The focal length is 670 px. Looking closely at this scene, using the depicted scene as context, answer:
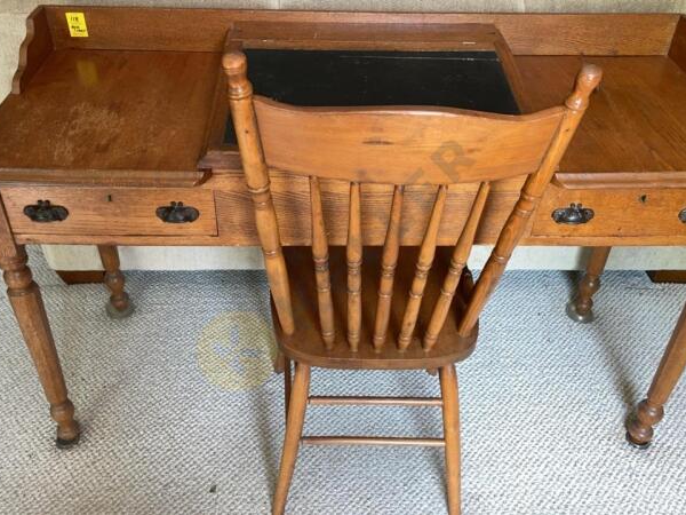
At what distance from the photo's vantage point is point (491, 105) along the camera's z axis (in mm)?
1153

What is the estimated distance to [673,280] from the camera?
1946 mm

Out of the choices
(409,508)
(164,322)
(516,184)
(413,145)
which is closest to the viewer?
(413,145)

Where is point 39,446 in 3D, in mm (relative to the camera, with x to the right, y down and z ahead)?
(-664, 414, 1446)

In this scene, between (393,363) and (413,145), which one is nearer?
(413,145)

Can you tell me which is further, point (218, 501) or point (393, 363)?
point (218, 501)

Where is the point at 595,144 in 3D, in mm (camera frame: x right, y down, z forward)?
(420, -188, 1120)

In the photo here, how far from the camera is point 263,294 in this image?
1.86 m

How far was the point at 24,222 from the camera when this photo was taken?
108 centimetres

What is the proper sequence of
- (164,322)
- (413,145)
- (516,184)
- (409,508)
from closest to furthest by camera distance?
(413,145)
(516,184)
(409,508)
(164,322)

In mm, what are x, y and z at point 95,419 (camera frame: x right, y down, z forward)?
(-563, 368, 1506)

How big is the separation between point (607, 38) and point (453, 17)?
33 cm

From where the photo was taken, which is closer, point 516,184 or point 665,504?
point 516,184

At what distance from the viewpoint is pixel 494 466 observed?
144 centimetres

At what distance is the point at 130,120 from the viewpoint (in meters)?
1.15

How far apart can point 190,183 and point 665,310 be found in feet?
4.68

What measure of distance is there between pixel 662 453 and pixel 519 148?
1012 mm

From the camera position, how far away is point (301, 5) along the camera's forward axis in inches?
54.9

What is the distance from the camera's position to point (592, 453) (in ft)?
4.84

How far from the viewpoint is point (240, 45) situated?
132 centimetres

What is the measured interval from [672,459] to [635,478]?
0.11 meters

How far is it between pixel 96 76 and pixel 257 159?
2.12ft

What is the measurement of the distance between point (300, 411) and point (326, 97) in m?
0.55
